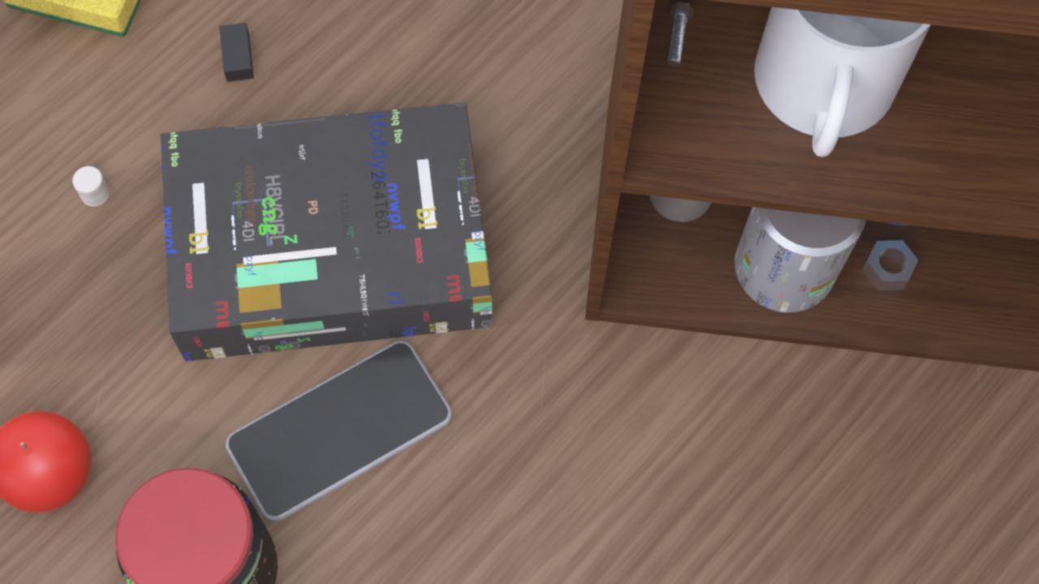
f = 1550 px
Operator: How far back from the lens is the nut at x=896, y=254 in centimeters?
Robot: 113.5 centimetres.
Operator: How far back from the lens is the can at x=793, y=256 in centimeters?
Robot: 103.4 centimetres.
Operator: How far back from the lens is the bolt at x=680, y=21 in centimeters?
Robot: 95.6 centimetres.
